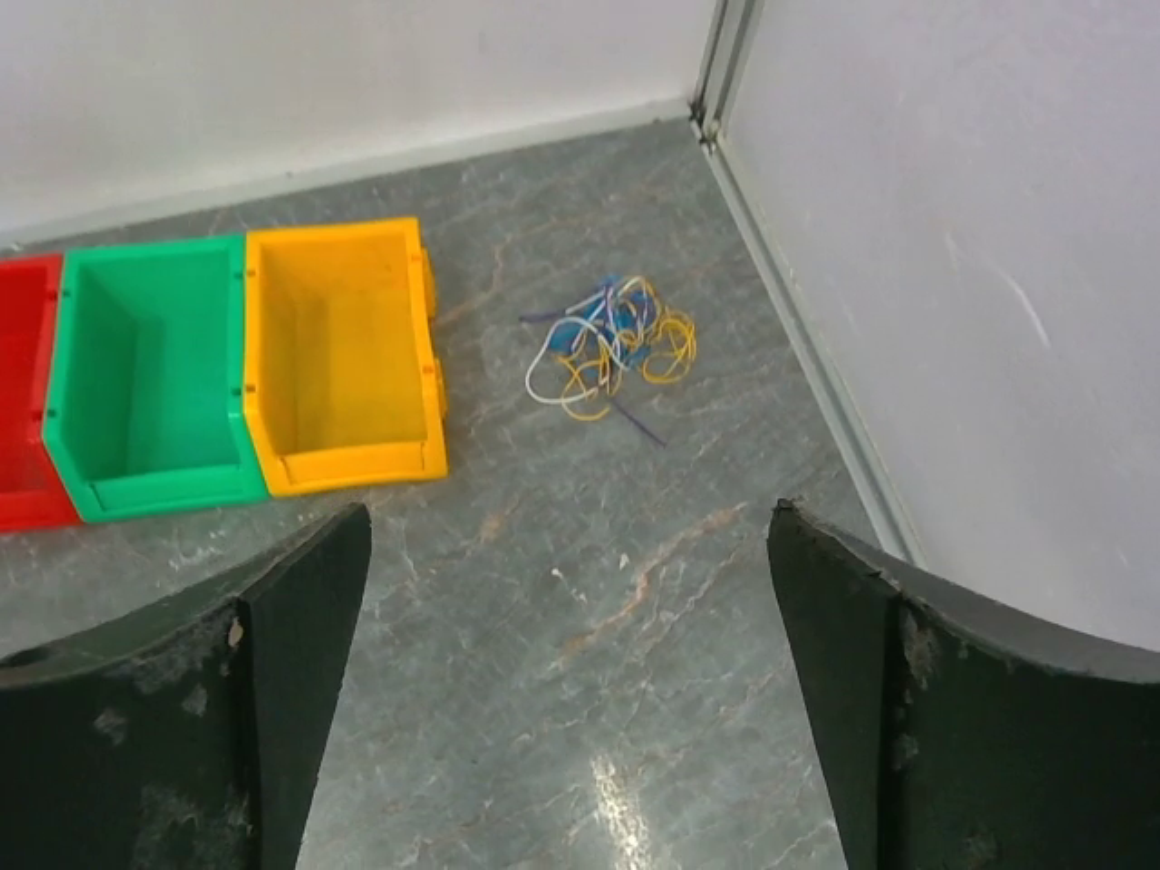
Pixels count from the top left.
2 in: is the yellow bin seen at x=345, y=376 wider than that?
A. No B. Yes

B. Yes

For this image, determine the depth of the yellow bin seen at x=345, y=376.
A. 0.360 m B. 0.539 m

B. 0.539 m

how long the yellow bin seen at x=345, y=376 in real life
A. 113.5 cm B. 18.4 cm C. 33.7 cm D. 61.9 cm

B. 18.4 cm

